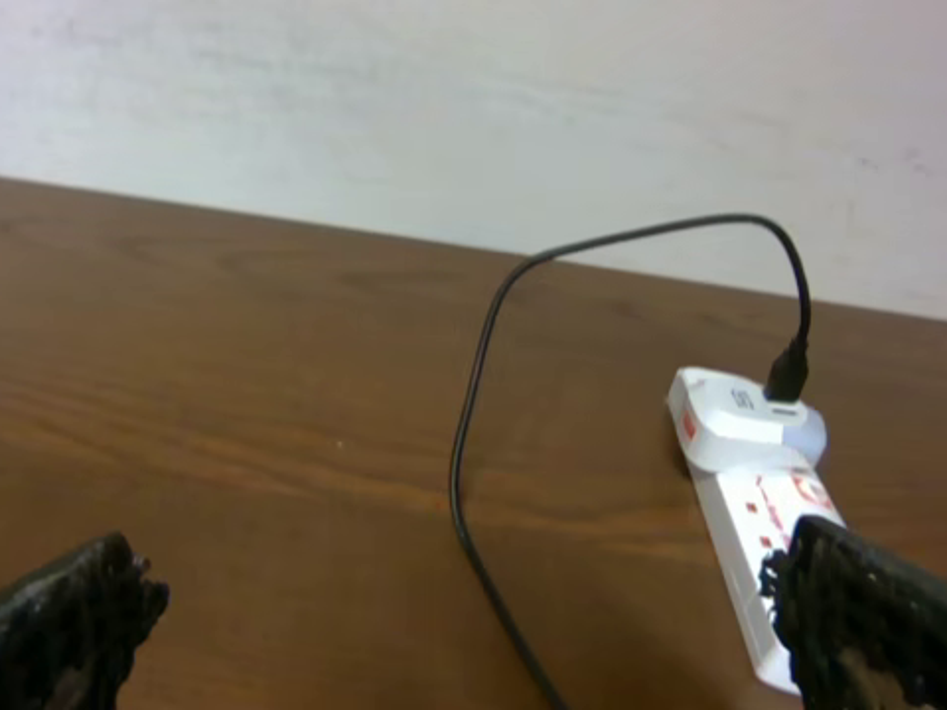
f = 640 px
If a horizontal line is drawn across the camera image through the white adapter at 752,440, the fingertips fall below it.
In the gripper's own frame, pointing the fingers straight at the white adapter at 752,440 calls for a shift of 15.7 centimetres to the right and 10.7 centimetres down.
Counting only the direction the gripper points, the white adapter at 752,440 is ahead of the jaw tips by 21.0 centimetres.
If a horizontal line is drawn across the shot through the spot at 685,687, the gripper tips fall above it.
